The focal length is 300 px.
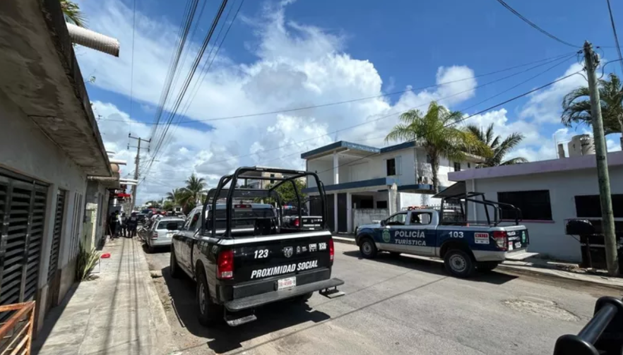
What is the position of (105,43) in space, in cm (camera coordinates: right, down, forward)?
(-255, -165, 376)

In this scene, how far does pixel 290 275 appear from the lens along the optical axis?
461 centimetres

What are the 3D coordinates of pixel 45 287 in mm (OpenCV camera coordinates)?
(-4065, 1685, 4660)

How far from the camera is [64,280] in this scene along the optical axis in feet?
19.6

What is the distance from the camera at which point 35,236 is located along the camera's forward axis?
14.2 feet

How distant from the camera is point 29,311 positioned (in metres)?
2.54

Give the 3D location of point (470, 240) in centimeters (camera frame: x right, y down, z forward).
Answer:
(399, 159, 764)

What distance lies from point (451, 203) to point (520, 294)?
4.44 meters

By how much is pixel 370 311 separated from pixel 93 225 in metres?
8.86

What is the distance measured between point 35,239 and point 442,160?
73.0 feet

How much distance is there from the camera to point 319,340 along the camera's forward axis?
409 cm

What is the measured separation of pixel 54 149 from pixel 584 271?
12.3 metres

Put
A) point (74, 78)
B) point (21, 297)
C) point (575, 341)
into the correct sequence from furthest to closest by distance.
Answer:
point (21, 297) → point (74, 78) → point (575, 341)

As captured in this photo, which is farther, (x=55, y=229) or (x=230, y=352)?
(x=55, y=229)

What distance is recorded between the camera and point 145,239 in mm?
15750

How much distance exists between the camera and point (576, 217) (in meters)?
10.2

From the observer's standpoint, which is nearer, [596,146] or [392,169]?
[596,146]

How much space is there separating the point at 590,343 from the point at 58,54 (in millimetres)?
3228

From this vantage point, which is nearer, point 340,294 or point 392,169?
point 340,294

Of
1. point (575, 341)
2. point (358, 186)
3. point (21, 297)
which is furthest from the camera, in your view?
point (358, 186)

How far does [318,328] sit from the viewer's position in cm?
447

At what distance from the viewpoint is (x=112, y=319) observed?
481 centimetres

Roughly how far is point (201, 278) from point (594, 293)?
788 cm
